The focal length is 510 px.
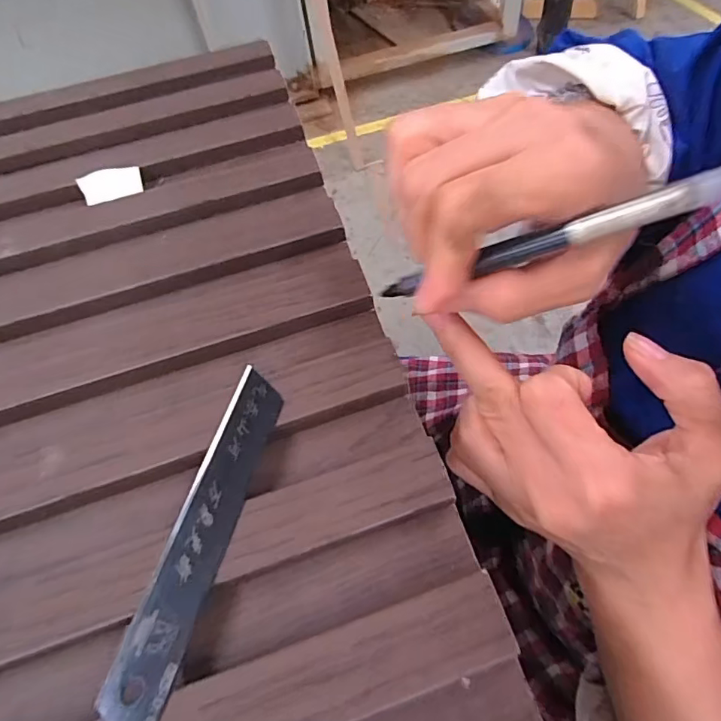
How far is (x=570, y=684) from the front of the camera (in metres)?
0.426

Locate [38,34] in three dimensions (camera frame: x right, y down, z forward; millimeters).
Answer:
(-986, -1004, 1484)

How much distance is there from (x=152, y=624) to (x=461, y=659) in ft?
0.264

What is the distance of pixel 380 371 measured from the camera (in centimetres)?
17.5

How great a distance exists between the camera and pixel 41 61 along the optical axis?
155.8 cm

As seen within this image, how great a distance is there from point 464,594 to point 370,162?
1.515 metres

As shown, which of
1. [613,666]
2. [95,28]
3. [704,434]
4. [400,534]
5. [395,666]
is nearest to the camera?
[395,666]

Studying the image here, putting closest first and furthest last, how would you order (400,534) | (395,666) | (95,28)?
(395,666), (400,534), (95,28)

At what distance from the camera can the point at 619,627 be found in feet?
0.732

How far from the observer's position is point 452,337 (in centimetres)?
20.3

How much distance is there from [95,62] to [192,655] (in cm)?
201.1

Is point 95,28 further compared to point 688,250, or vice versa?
point 95,28

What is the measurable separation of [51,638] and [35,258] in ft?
0.520

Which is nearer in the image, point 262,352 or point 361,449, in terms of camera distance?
point 361,449

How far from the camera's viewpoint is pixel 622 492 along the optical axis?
176 mm

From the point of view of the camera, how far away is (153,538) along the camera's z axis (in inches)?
6.16

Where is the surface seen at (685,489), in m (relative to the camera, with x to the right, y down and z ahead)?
(0.119, 0.046, 0.186)

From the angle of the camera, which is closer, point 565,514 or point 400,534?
point 400,534

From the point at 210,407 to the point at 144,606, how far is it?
0.192 feet

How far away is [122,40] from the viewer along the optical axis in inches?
61.96

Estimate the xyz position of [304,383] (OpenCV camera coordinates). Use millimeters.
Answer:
(-19, 7, 176)

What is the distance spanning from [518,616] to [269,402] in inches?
14.74

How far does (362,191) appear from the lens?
1407 mm
